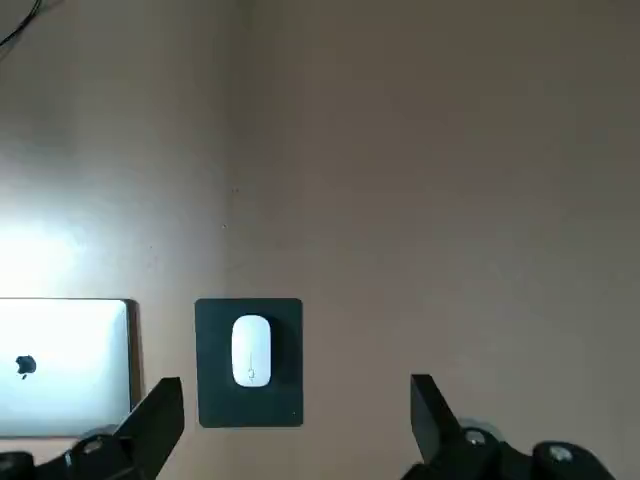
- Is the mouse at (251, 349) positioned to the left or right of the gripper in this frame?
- left
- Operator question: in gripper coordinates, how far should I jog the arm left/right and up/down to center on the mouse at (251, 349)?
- 95 millimeters to the left; 149 millimeters down
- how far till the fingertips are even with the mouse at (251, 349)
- approximately 394 millimeters
